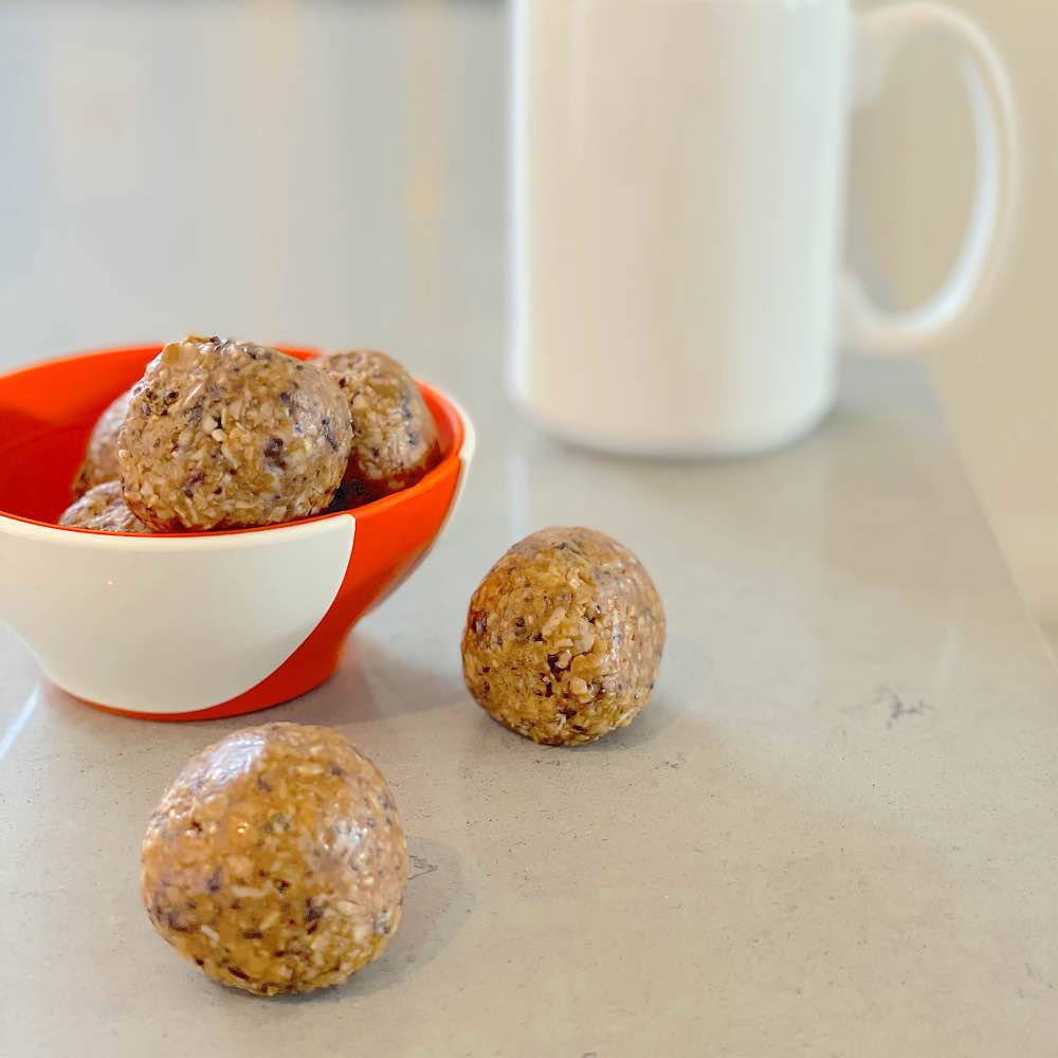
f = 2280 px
Q: Please work out how wide the oat energy ball at pixel (276, 859) is. Report lengths in cm.
A: Approx. 4.0 cm.
Q: In this picture, how far from the camera is the oat energy ball at pixel (276, 859) (cm)?
A: Approx. 34.2 cm.
